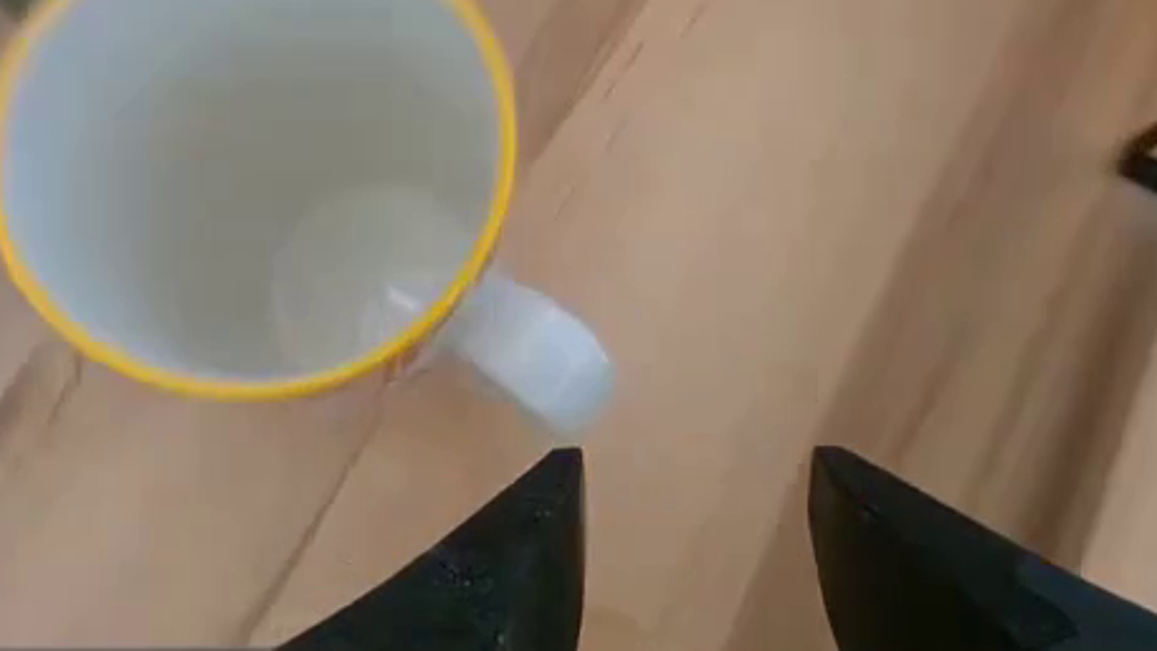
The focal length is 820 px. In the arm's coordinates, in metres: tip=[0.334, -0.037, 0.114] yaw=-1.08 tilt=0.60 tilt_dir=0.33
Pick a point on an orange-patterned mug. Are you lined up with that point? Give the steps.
Orange-patterned mug: at (244, 1)
Spot straight below the gripper: (621, 502)
Error right in the picture ≈ -0.080 m
Error up in the picture ≈ 0.087 m
Picture right, in the arm's axes = (cos(yaw), sin(yaw)) = (cos(-1.08), sin(-1.08)) = (0.471, -0.882)
Picture up, in the arm's axes = (-sin(yaw), cos(yaw)) = (0.882, 0.471)
Move = error right * picture right + error up * picture up = -0.080 * (0.471, -0.882) + 0.087 * (0.882, 0.471) = (0.039, 0.112) m
Target = tip + move = (0.334, -0.037) + (0.039, 0.112) = (0.373, 0.075) m
Length of the move = sqrt(0.039^2 + 0.112^2) = 0.119 m
Lined up (within 0.02 m)? 0.119 >= 0.02, so no
